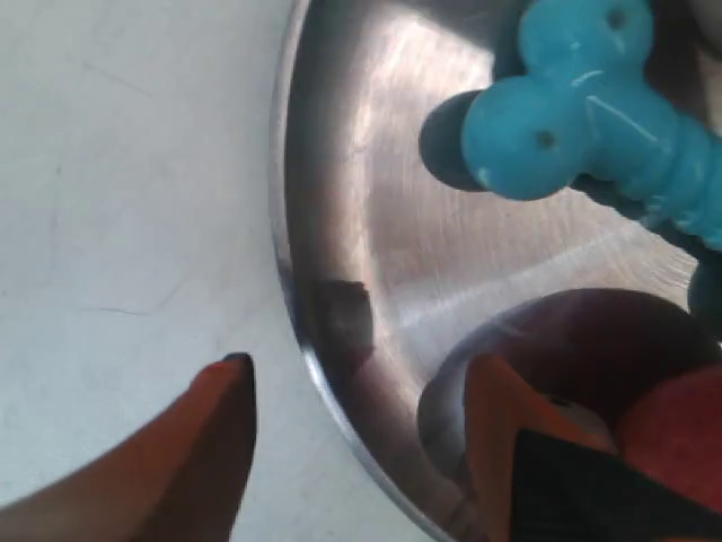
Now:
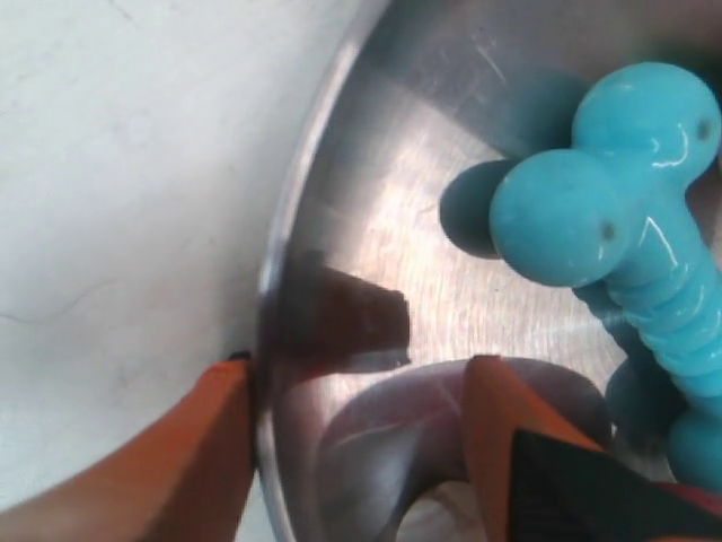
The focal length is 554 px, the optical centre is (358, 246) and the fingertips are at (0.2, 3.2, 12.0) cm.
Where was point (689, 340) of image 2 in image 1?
[709, 215]
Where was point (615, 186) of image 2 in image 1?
[547, 94]
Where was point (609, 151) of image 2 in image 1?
[543, 65]
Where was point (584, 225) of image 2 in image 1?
[521, 141]
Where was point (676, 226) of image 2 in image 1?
[638, 104]
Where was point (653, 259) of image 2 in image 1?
[623, 144]
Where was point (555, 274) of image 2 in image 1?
[522, 193]
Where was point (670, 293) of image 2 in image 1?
[662, 173]
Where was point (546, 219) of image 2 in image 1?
[493, 145]
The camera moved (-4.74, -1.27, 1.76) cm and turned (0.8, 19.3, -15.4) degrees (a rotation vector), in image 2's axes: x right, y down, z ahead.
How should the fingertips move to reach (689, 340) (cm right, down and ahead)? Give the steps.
In image 1: (709, 215)
Lens distortion: small
Without the rotation = (709, 215) rotated by (-0.8, -19.3, 15.4) degrees = (484, 285)
Parallax in x = 484 − 689 = -205 px
Pixels from centre = 484 − 358 = 126 px
Depth = (focal length × move right − pixels from centre × move ahead) / parallax = (554 × (-4.74) − 126 × 1.76) / (-205) = (-2625.96 − 221.76) / (-205) = -2847.72 / (-205) = 13.9 cm
Right of the camera = (x − centre x) × depth / focal length = (689 − 358) × 13.9 / 554 = 8.3 cm
Down from the camera = (y − centre y) × depth / focal length = (340 − 246) × 13.9 / 554 = 2.4 cm
Offset = (right, down, depth) − fingertips = (8.3, 2.4, 13.9) − (0.2, 3.2, 12.0) = (8.1, -0.8, 1.9) cm
Between the fingers? no
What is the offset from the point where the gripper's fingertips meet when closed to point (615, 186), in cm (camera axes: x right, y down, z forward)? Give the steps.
In image 1: (547, 94)
Lens distortion: small
Without the rotation = (547, 94) rotated by (-0.8, -19.3, 15.4) degrees = (385, 139)
Parallax in x = 385 − 615 = -230 px
Pixels from centre = 385 − 358 = 27 px
Depth = (focal length × move right − pixels from centre × move ahead) / parallax = (554 × (-4.74) − 27 × 1.76) / (-230) = (-2625.96 − 47.52) / (-230) = -2673.48 / (-230) = 11.6 cm
Right of the camera = (x − centre x) × depth / focal length = (615 − 358) × 11.6 / 554 = 5.4 cm
Down from the camera = (y − centre y) × depth / focal length = (186 − 246) × 11.6 / 554 = -1.3 cm
Offset = (right, down, depth) − fingertips = (5.4, -1.3, 11.6) − (0.2, 3.2, 12.0) = (5.2, -4.5, -0.4) cm
Between the fingers? no
